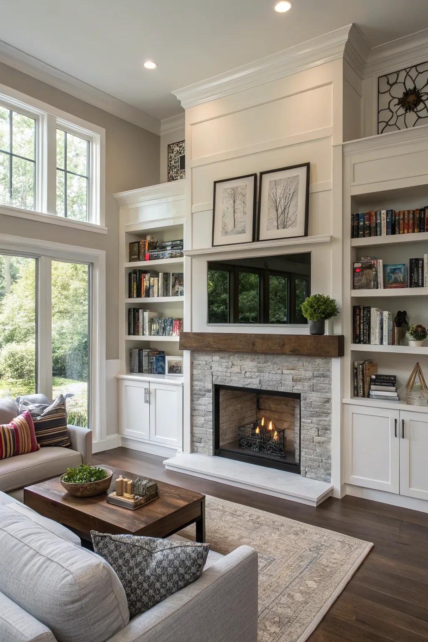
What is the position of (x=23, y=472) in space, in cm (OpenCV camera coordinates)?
(-130, 103, 307)

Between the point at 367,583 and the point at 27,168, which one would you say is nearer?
the point at 367,583

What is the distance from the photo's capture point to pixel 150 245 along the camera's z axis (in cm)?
498

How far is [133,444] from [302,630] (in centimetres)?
317

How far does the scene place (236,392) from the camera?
4426 mm

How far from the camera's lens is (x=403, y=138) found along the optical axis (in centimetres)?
330

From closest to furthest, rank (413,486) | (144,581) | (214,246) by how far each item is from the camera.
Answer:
(144,581) < (413,486) < (214,246)

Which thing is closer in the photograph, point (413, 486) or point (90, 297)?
point (413, 486)

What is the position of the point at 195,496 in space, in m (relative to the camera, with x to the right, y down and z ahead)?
(-0.10, 0.98, 2.51)

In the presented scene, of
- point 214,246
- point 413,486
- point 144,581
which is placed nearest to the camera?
point 144,581

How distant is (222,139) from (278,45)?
0.89 m

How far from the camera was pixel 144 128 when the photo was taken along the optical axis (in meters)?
5.28

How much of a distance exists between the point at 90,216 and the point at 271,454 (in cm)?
307

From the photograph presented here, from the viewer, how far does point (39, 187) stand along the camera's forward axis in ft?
14.0

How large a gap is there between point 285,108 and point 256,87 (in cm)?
38

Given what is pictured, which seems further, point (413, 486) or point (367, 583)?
point (413, 486)

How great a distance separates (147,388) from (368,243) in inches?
104

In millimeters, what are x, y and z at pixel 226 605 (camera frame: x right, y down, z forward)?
(41, 905, 1429)

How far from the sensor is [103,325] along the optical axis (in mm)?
4855

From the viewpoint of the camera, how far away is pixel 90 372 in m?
4.79

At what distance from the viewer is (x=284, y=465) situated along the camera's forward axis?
3.89m

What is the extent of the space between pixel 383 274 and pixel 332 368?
0.84 metres

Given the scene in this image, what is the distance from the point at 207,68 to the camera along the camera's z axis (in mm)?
4078
